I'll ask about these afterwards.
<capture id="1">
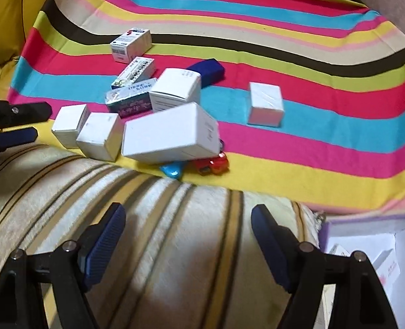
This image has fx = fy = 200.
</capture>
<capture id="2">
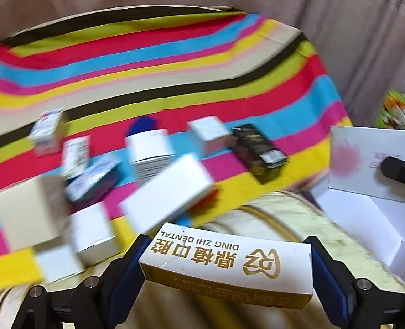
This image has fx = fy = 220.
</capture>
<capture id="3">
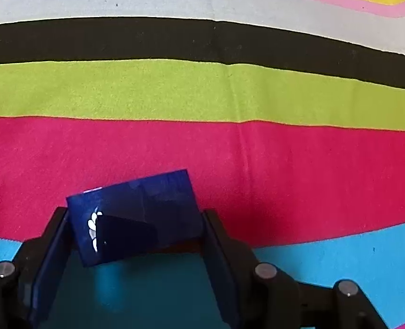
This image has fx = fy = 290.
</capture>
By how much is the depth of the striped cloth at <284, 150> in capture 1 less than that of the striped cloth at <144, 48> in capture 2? 0.324 m
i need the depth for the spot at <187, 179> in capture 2 0.189 m
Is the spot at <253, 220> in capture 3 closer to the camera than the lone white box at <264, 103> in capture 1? yes
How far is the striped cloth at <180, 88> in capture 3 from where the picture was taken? 0.161 m
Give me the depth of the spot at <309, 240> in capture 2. 0.096 m
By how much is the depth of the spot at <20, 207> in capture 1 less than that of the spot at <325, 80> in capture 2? 0.279 m
